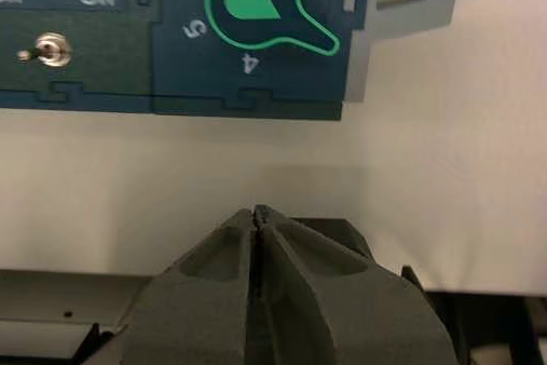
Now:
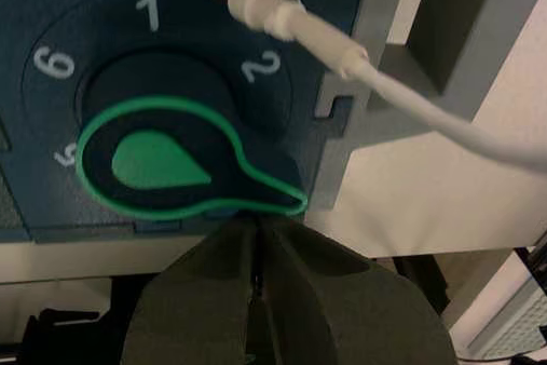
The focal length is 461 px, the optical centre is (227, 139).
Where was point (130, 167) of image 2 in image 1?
[234, 2]
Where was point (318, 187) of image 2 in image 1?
[350, 69]
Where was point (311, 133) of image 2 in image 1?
[342, 23]
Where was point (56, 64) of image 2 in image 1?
out of view
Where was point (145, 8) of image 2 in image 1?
out of view
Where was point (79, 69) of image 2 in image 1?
out of view
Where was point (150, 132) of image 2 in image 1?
out of view
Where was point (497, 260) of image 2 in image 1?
out of view
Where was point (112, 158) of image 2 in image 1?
out of view
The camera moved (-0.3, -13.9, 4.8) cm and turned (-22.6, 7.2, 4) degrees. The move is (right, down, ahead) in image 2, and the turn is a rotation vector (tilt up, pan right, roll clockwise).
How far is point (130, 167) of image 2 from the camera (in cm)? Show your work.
Same point in image 1: (234, 2)
Lens distortion: small
Without the rotation = (234, 2) rotated by (22.6, -7.2, -4) degrees = (150, -237)
Disparity in y = -237 − 167 = -404 px
Pixels from centre = -237 − 139 = -376 px
Depth = (focal length × move down − pixels from centre × move ahead) ÷ disparity = (461 × (-13.9) − (-376) × 4.8) ÷ (-404) = (-6407.9 − (-1804.8)) ÷ (-404) = -4603.1 ÷ (-404) = 11.4 cm
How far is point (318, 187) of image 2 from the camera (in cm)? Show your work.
Same point in image 1: (350, 69)
Lens distortion: small
Without the rotation = (350, 69) rotated by (22.6, -7.2, -4) degrees = (290, -144)
Disparity in y = -144 − 187 = -331 px
Pixels from centre = -144 − 139 = -283 px
Depth = (focal length × move down − pixels from centre × move ahead) ÷ disparity = (461 × (-13.9) − (-283) × 4.8) ÷ (-331) = (-6407.9 − (-1358.4)) ÷ (-331) = -5049.5 ÷ (-331) = 15.3 cm
